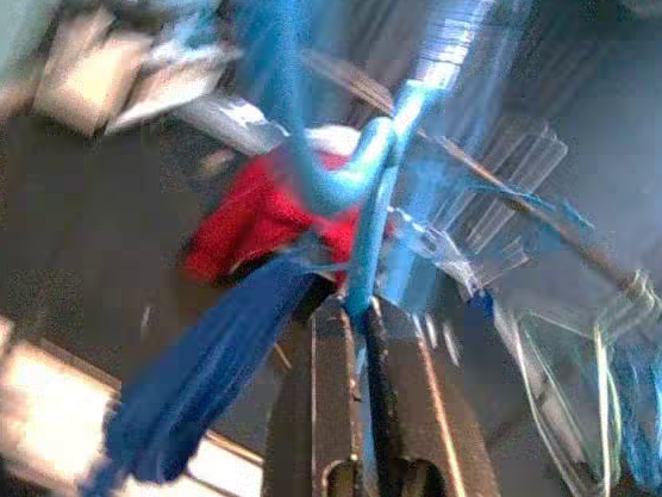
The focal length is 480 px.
Prompt: Let me know the depth of the spot at pixel 345,380. In centimetres, please.
Response: Maybe 7.7 cm.

Prompt: Let me know the depth of the spot at pixel 419,427. In centimetres, please.
Response: The depth is 7.0 cm.

Prompt: Can you measure the spot at pixel 419,427 to the spot at pixel 419,392? In centimetres, please.
Response: It's about 0.6 cm.

Prompt: Could you check if the spot at pixel 310,368 is closer to the camera than 6 cm?
Response: no

Prompt: How far away does the spot at pixel 419,392 sit from the point where this was shot? In centimetres, please.
Response: 7.5 cm or so.

Prompt: What's the range from the camera to the spot at pixel 401,343? In centimetres, please.
Response: Somewhere near 8.5 cm.

Prompt: If I'm looking through this camera, how far away is the spot at pixel 332,399? In centimetres, please.
Response: I'd say 7.4 cm.

Prompt: How far back from the lens is the spot at pixel 328,343? In centimetres, please.
Response: Approximately 8.5 cm.

